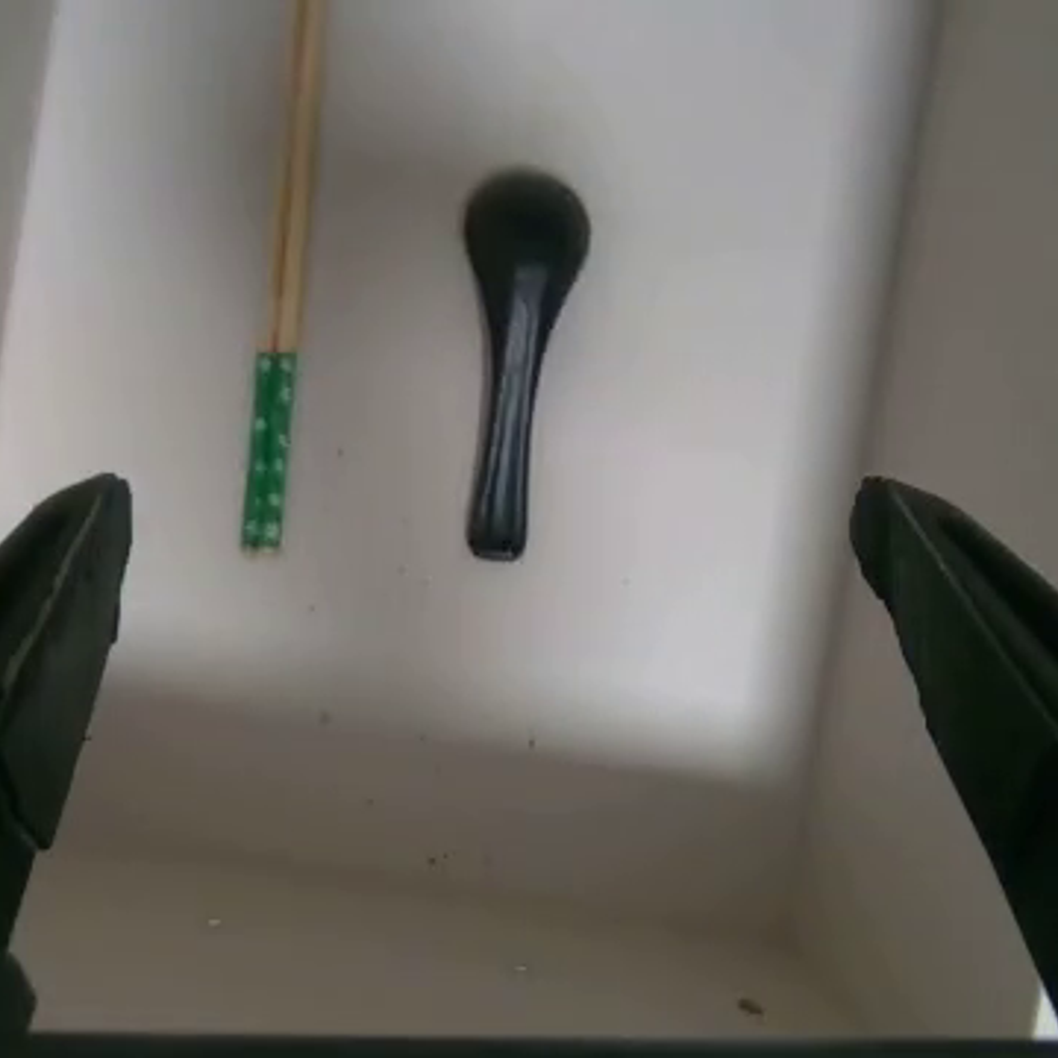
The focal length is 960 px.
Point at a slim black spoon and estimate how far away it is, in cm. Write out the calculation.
Location: (509, 371)
Endpoints: (526, 171), (526, 542)
Span in pixels = 542 - 171 = 371 px
True span ≈ 13.2 cm
Depth = focal length × true span / span in pixels = 960 × 13.2 / 371 = 34.2 cm
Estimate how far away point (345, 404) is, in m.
0.360
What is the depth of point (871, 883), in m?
0.319
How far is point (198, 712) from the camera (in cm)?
35.9
